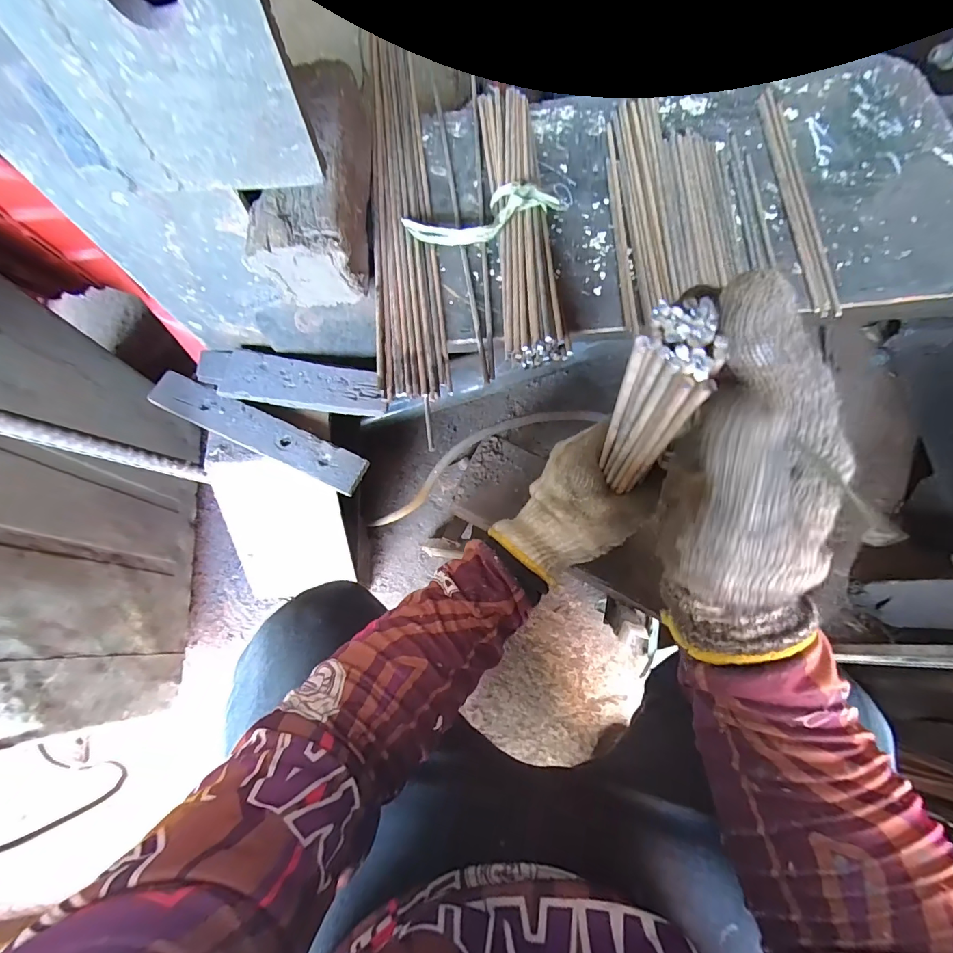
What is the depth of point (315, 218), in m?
0.405
